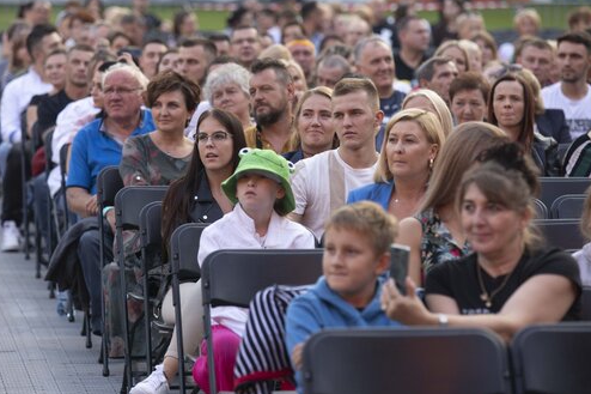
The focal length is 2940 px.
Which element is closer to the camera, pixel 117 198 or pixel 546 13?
pixel 117 198

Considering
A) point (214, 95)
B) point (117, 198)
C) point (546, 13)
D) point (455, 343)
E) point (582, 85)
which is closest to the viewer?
point (455, 343)

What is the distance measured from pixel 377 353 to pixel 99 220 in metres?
7.27

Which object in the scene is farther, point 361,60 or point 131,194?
point 361,60

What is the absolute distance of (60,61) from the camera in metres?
23.9

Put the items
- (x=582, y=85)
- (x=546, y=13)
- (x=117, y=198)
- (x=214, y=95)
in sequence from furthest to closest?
(x=546, y=13), (x=582, y=85), (x=214, y=95), (x=117, y=198)

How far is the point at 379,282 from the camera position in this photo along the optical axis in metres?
10.6

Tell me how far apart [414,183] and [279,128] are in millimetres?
4612

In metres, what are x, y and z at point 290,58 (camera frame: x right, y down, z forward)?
(-0.04, -1.07, 22.75)

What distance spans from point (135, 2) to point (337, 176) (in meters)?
31.1

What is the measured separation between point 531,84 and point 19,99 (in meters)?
7.70

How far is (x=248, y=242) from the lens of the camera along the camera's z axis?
43.4 ft

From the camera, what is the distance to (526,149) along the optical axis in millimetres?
17715

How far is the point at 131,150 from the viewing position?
17.0 m

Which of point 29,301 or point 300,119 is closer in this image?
point 300,119

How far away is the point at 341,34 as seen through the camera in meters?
33.4

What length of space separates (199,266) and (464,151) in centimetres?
215

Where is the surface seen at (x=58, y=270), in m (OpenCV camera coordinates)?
(-1.43, 0.44, 17.68)

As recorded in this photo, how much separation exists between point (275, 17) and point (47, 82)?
13.4 metres

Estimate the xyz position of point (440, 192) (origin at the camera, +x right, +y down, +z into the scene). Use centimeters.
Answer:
(58, -2, 1169)

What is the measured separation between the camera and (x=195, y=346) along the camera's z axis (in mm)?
13599

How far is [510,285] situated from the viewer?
1046 centimetres

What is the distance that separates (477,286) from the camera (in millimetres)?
10509
